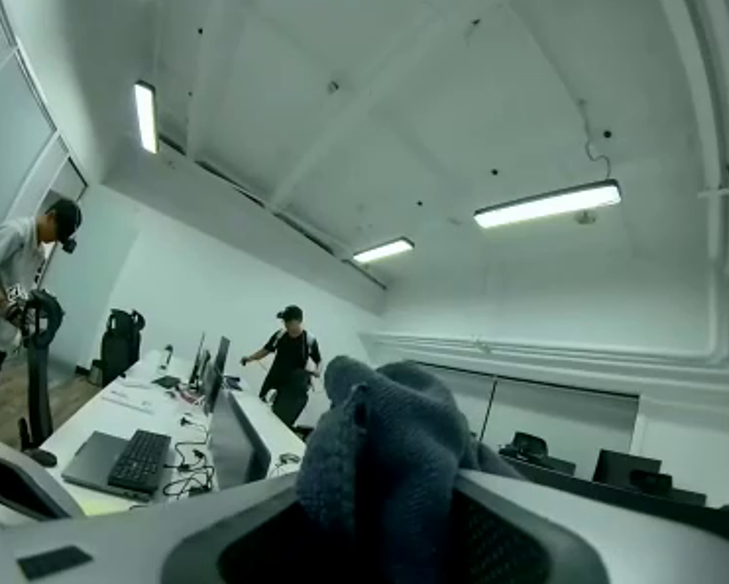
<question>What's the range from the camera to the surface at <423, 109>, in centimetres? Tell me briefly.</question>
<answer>The camera is separated from the surface at <423, 109> by 231.6cm.</answer>
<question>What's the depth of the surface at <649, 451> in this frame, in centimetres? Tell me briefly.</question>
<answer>Measured from the camera, the surface at <649, 451> is 170.1cm away.</answer>
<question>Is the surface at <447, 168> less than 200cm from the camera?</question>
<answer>Nope</answer>
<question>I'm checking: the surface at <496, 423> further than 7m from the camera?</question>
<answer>Nope</answer>
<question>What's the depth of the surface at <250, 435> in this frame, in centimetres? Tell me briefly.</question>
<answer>The distance from the camera to the surface at <250, 435> is 79.7cm.</answer>
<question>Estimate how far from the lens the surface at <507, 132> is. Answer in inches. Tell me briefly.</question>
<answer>In camera coordinates, the surface at <507, 132> has a depth of 86.5in.</answer>
